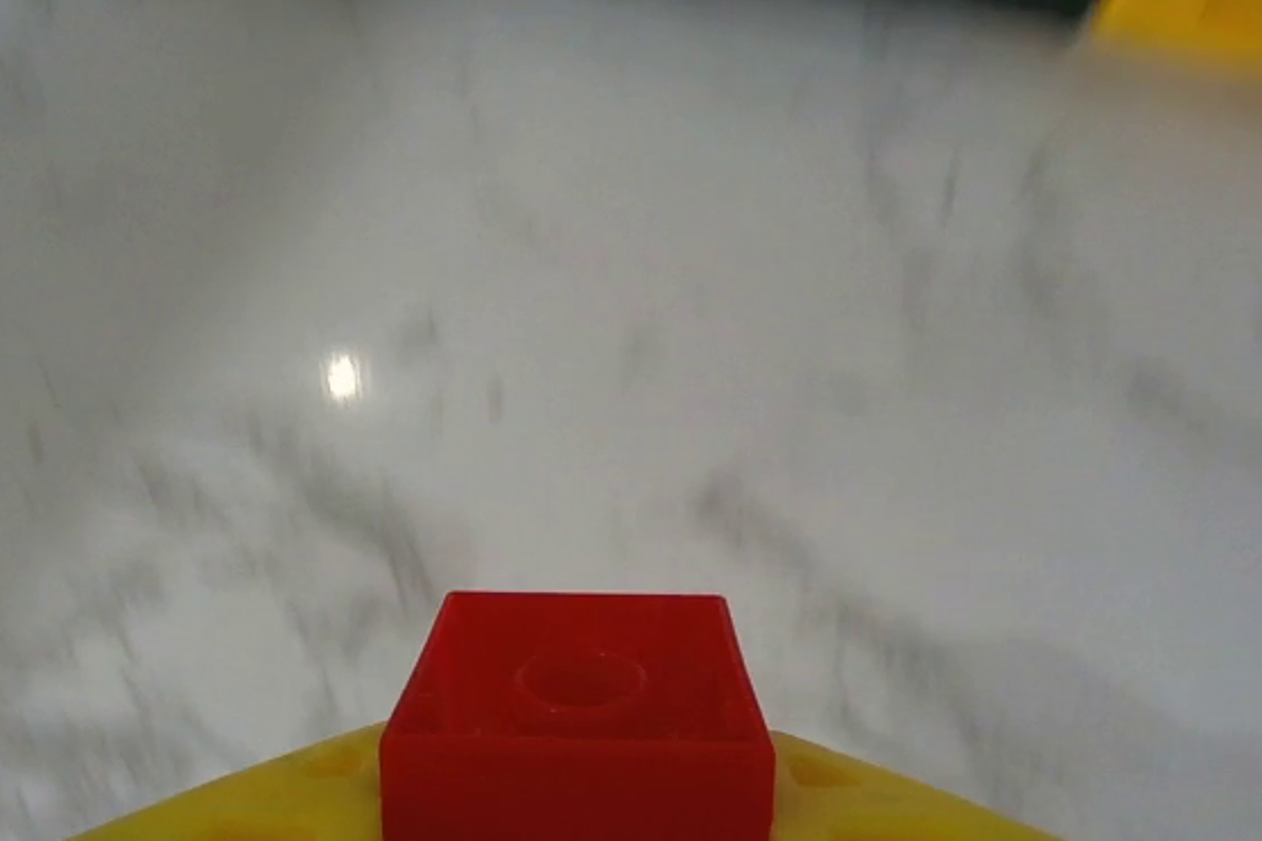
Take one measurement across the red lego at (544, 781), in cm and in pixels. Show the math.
True size ≈ 3.0 cm
Edge pixels: (383, 781), (772, 781)
Size in the image = 772 - 383 = 389 px
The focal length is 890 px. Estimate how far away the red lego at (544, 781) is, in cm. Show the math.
Distance = focal length · true size / size in the image = 890 · 3.0 / 389 = 6.9 cm
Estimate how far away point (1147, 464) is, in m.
0.191
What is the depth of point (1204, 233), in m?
0.192
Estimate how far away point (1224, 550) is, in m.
0.187
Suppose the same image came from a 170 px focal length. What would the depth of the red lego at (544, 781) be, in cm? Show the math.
Distance = focal length · true size / size in the image = 170 · 3.0 / 389 = 1.3 cm
